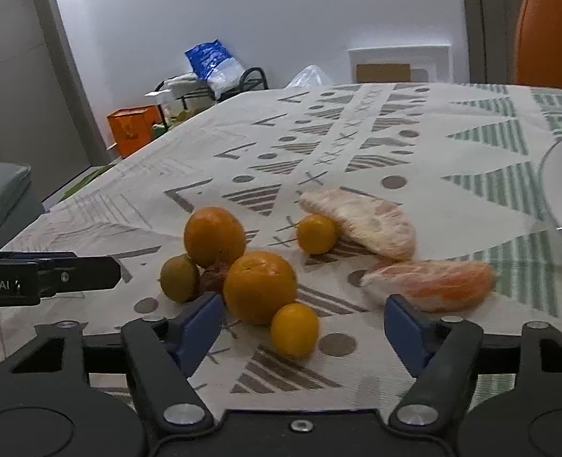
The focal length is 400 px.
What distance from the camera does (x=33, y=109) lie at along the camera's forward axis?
2178 millimetres

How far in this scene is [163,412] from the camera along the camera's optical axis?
59 mm

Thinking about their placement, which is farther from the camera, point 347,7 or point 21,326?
point 347,7

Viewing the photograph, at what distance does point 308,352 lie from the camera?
0.589 ft

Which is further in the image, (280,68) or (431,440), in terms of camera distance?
(280,68)

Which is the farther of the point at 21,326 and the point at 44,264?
the point at 21,326

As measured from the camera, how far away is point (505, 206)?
23.3 cm

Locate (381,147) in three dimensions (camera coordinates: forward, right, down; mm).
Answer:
(328, 86, -69)

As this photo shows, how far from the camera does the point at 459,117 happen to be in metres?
0.353

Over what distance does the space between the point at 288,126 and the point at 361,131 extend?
92 millimetres

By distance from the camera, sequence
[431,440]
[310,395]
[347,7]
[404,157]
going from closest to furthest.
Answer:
[431,440]
[310,395]
[404,157]
[347,7]

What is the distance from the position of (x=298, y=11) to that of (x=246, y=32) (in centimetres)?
31.1

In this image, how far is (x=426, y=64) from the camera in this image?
147.7 centimetres

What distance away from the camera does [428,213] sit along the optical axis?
246 millimetres

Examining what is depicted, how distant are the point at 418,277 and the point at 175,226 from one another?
201 millimetres

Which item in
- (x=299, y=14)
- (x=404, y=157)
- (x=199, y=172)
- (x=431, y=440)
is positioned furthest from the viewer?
(x=299, y=14)

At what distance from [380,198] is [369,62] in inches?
59.55

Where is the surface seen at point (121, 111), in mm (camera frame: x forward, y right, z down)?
(2467, -1092, -776)

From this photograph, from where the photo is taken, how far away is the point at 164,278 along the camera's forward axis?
231mm

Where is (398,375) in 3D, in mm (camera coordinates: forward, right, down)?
(162, 51, 65)

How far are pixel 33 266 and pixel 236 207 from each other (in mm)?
173

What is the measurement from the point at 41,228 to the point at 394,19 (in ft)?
5.148

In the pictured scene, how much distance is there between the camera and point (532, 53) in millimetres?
493
